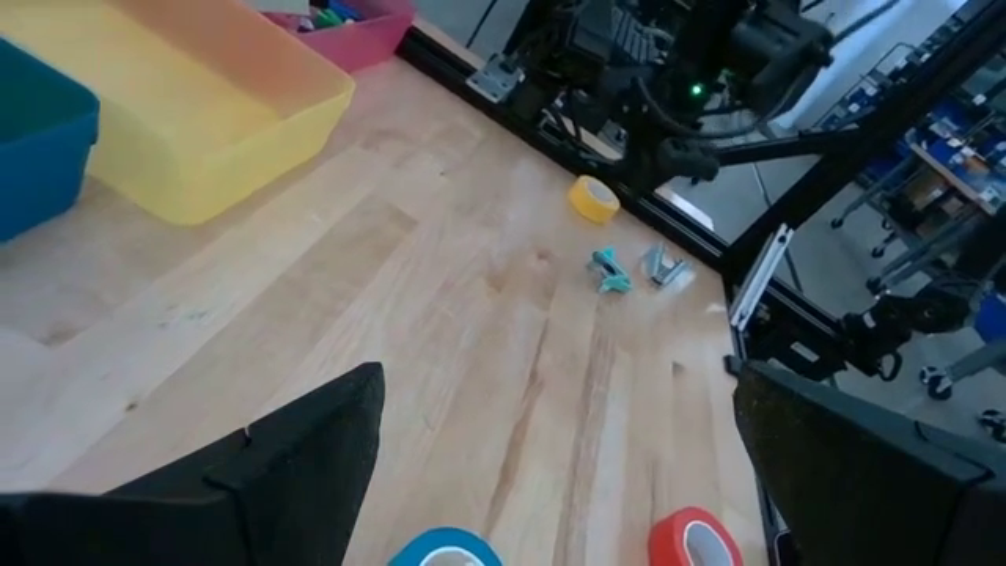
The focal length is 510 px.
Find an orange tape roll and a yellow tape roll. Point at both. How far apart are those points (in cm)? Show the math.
Orange tape roll: pixel (689, 536), depth ≈ 34.5 cm
Yellow tape roll: pixel (591, 197), depth ≈ 60.8 cm
Gap in the image plane ≈ 28.0 cm
Depth gap = 60.8 - 34.5 = 26.3 cm
Total distance = √(gap in the image plane² + depth gap²) = √(28.0² + 26.3²) = 38.4 cm
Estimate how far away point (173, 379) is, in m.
0.26
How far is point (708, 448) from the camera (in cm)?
44.2
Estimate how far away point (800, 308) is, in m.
0.73
